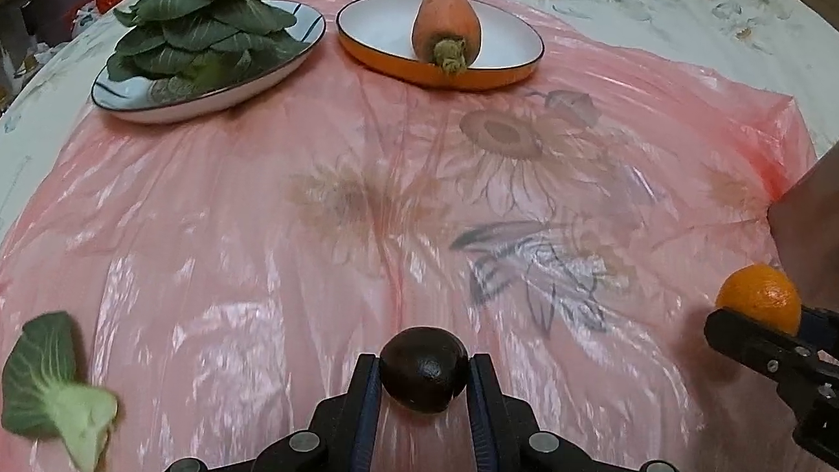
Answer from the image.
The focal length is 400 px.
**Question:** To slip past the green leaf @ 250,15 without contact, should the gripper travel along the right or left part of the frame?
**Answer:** right

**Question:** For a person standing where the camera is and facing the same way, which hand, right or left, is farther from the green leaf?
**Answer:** right

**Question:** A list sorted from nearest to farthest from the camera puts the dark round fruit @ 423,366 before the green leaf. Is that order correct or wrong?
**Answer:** correct

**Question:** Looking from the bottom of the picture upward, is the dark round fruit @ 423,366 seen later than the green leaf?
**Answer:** no

